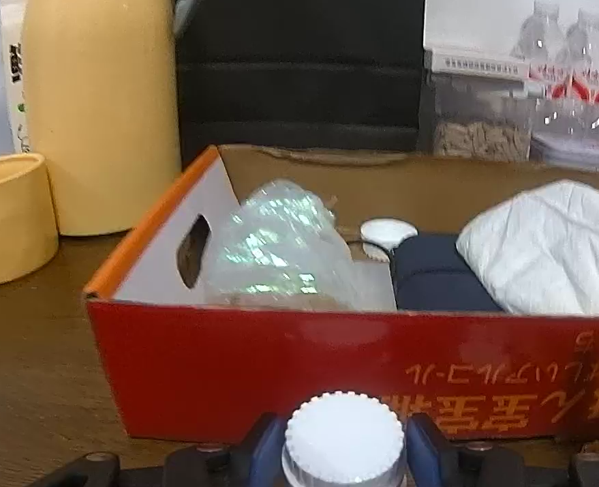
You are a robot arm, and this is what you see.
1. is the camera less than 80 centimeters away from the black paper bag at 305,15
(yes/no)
Yes.
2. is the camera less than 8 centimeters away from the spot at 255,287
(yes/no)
No.
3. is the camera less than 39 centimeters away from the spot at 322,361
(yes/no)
Yes.
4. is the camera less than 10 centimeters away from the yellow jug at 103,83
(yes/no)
No.
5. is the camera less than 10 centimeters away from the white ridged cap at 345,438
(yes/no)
No.
